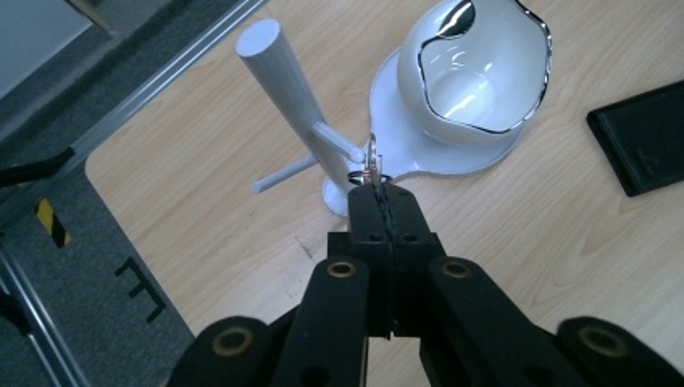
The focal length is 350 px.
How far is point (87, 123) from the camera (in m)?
1.157
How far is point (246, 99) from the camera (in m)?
0.425
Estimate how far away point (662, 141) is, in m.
0.337
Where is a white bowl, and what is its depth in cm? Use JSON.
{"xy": [473, 65], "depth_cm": 36.9}
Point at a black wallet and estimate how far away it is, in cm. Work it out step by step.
Position in the image: (638, 124)
Opposite edges: (634, 98), (662, 185)
Size in the image = √((662 - 634)² + (185 - 98)²) = 91 px
True size ≈ 9.1 cm
Distance = focal length · true size / size in the image = 350 · 9.1 / 91 = 35.0 cm
